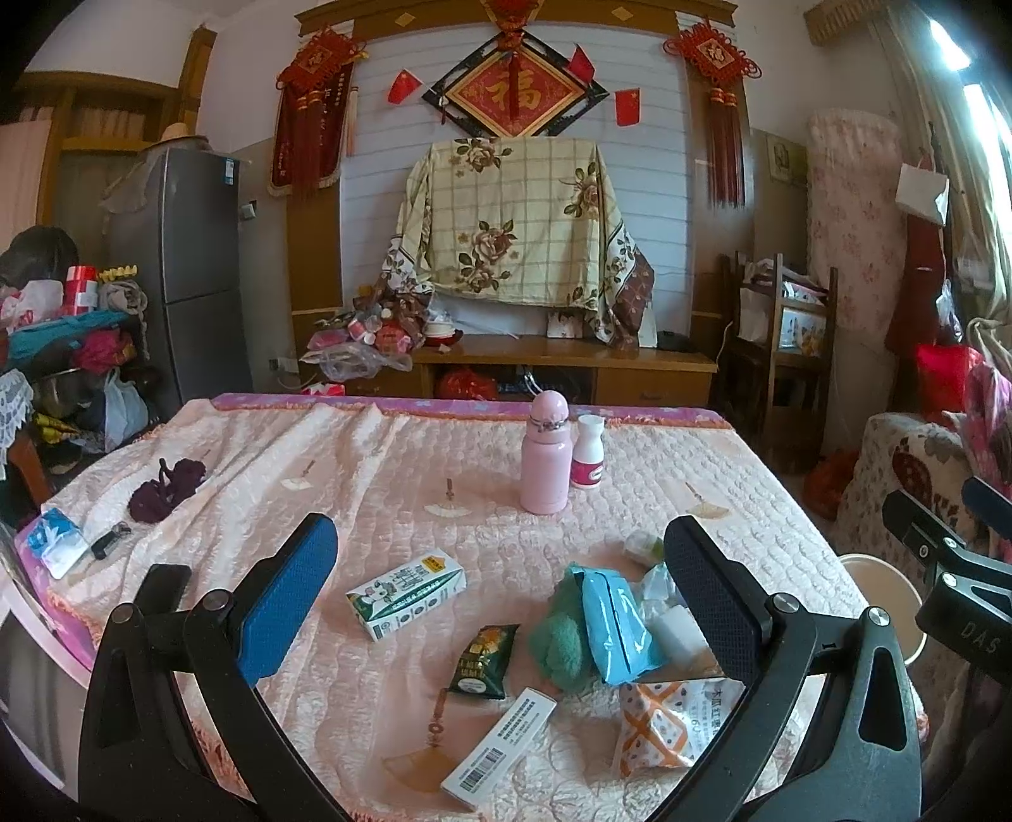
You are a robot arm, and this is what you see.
Query: If a photographer sorted just the dark snack packet at x=479, y=672 and the pink bottle at x=546, y=452 into near and far layers, would the dark snack packet at x=479, y=672 go in the foreground or the background?
Result: the foreground
Query: Suppose a person claims the dark snack packet at x=479, y=672 is farther from the lens than the pink bottle at x=546, y=452. Is that person right or wrong?
Result: wrong
